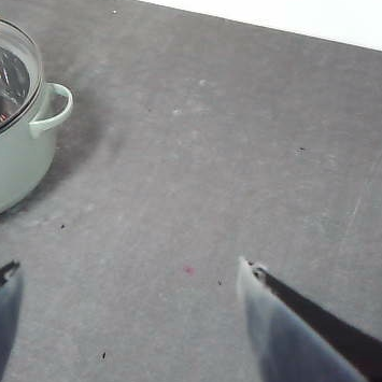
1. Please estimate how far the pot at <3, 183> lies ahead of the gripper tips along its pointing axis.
approx. 373 mm
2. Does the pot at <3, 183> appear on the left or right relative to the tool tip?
left
